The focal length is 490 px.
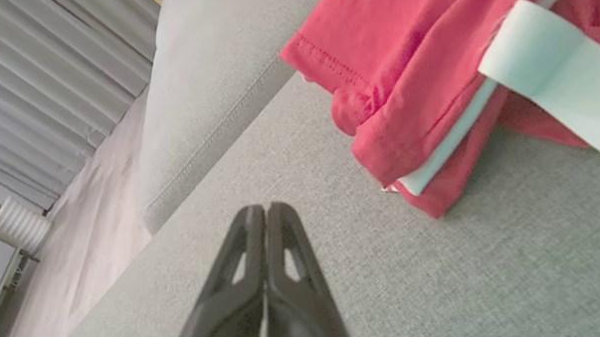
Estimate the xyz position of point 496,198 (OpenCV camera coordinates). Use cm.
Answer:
(7.3, 1.1, 19.0)

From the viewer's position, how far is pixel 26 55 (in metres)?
3.52

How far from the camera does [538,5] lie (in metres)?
0.16

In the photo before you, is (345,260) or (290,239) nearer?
(290,239)

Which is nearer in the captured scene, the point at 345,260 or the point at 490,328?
the point at 490,328

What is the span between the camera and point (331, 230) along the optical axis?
0.24m

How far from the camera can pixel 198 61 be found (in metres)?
0.80

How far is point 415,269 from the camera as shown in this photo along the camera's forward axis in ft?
0.64

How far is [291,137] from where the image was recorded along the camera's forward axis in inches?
13.42

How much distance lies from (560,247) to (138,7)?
3.83 m

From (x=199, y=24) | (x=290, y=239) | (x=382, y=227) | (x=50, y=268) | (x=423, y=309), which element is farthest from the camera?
(x=50, y=268)

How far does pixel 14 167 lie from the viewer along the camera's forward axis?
3845mm

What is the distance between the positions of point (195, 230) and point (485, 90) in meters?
0.26

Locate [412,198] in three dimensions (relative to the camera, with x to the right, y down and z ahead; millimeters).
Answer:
(44, 12, 198)

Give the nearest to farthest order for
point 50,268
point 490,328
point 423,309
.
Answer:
point 490,328 < point 423,309 < point 50,268

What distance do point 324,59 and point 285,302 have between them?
20.6cm

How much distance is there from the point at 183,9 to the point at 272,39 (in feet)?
2.79

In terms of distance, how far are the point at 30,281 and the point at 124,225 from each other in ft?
4.50

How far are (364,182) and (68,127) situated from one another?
4.05 meters

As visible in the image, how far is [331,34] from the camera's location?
0.26m

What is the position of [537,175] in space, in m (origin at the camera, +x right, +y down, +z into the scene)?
(0.085, 0.003, 0.183)

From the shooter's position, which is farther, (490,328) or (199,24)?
(199,24)

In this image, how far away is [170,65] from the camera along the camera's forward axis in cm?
100.4
